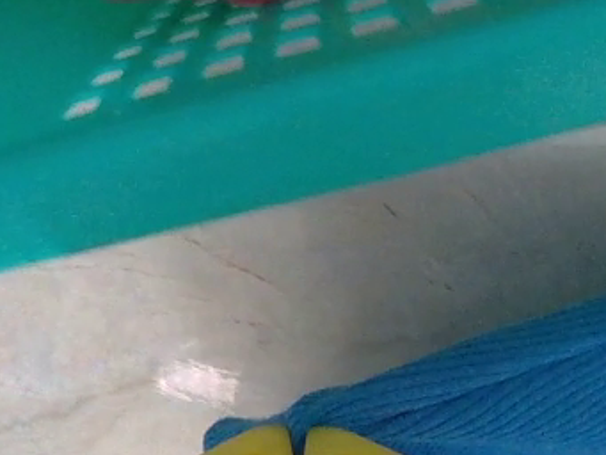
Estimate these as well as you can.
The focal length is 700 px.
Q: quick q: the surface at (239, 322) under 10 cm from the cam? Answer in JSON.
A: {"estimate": false}
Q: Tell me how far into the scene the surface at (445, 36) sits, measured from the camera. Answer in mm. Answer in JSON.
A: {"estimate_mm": 77}
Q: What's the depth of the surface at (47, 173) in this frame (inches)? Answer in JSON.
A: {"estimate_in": 3.2}
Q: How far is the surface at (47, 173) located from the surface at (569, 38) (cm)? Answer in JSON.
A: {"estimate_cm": 6.1}
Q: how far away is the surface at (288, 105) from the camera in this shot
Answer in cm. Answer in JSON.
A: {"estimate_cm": 7.7}
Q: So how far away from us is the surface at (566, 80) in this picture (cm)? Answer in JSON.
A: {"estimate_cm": 7.5}
